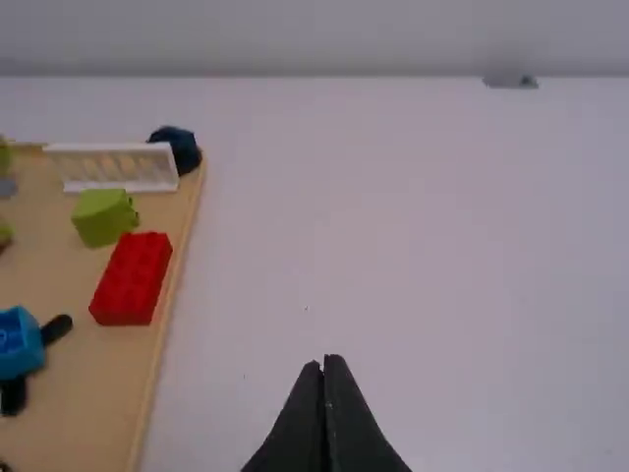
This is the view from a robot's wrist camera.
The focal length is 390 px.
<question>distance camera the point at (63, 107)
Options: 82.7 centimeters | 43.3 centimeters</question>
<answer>43.3 centimeters</answer>
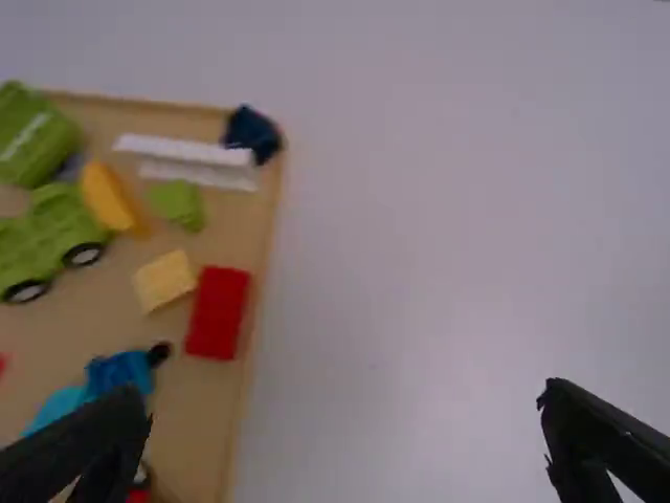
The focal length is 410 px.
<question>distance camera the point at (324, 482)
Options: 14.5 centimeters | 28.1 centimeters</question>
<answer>28.1 centimeters</answer>
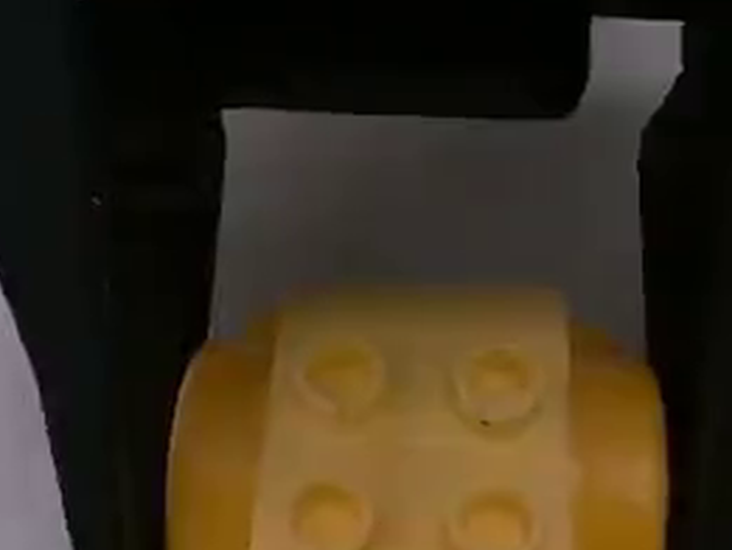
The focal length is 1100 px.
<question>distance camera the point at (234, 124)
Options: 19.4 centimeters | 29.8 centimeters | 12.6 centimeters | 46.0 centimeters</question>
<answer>19.4 centimeters</answer>
